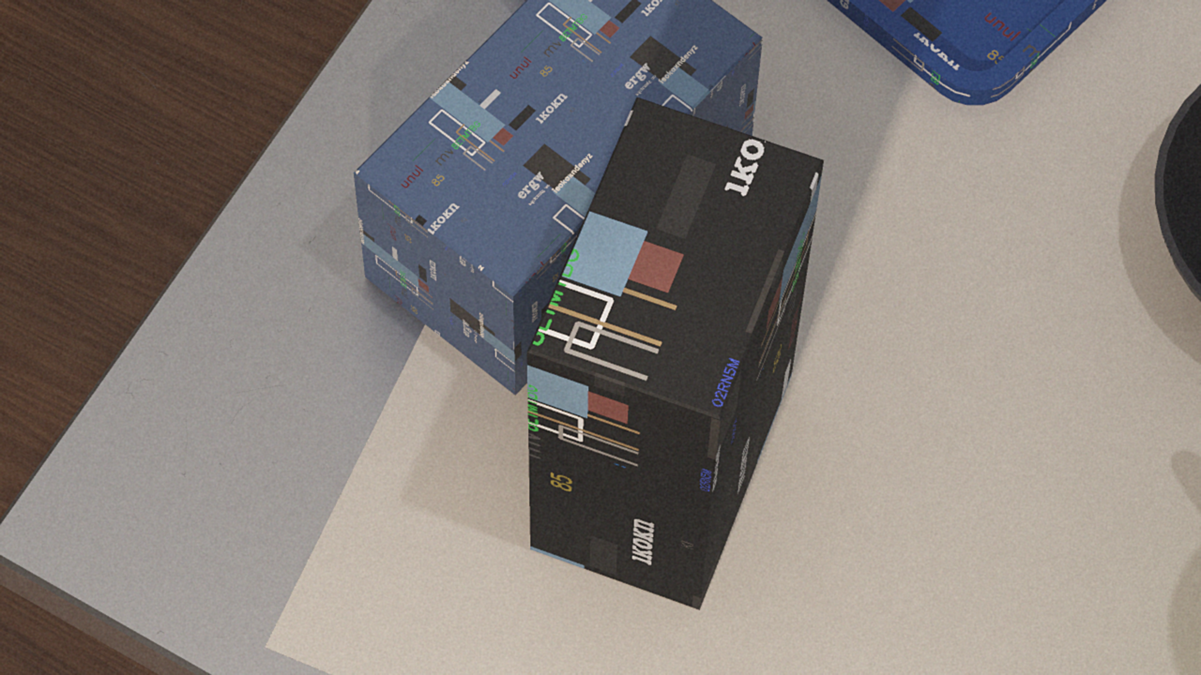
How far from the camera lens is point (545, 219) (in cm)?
111.9

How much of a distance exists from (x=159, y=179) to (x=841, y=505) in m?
1.067

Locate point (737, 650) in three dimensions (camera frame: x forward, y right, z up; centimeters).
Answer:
(114.0, 4.6, -10.4)

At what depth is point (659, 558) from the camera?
44.00 inches

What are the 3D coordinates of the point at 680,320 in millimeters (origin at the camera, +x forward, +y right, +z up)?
(1016, 24, 5)

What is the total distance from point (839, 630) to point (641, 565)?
7.1 cm

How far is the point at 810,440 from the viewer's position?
117.3 cm

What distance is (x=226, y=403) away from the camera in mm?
1177

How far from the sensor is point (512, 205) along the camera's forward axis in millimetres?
1121

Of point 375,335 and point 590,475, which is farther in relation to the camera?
point 375,335

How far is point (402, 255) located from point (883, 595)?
0.646ft

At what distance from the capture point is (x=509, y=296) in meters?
1.110

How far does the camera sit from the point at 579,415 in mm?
1039

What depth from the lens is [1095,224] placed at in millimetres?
1210

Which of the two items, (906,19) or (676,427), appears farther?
(906,19)

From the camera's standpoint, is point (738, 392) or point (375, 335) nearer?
point (738, 392)

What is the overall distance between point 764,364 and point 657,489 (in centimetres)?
5.2
